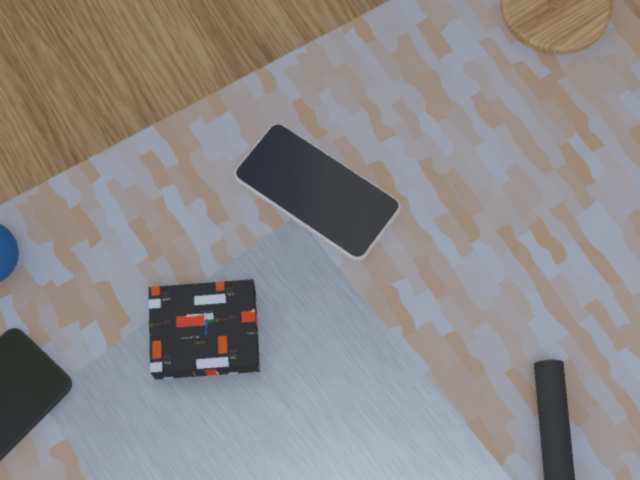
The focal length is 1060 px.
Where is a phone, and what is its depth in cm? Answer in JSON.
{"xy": [317, 191], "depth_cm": 95.2}
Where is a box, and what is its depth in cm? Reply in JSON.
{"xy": [203, 329], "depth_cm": 88.8}
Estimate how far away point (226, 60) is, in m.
1.778
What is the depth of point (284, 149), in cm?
96.7
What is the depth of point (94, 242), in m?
0.947
